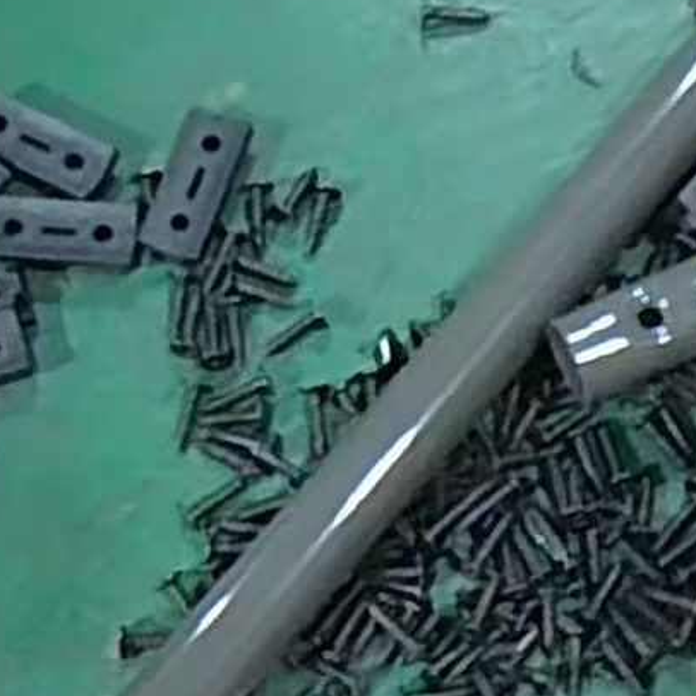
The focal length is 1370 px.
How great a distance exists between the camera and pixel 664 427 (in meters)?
0.295

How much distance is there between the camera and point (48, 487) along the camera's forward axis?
301 millimetres

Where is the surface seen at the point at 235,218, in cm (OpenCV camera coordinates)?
(-2.5, -2.8, 31.8)

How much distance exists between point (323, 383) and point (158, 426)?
37 millimetres

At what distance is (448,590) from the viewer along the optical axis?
0.285 metres

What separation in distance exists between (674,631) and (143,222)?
14.8cm

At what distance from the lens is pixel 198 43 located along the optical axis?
0.339 m

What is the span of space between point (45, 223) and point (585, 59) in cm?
12.9

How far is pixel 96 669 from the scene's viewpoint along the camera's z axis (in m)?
0.290

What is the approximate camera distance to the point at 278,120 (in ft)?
1.082

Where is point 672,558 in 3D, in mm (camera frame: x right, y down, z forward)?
(68, 44, 282)

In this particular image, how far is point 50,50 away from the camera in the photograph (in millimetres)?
339

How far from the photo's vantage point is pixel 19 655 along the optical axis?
292mm

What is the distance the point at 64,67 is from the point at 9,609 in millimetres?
127

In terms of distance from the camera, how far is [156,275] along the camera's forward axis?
31.8 centimetres

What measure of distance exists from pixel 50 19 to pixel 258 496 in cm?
12.6

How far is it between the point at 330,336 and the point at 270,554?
0.179 ft

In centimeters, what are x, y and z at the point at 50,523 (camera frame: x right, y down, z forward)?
(-6.3, 3.8, 29.9)
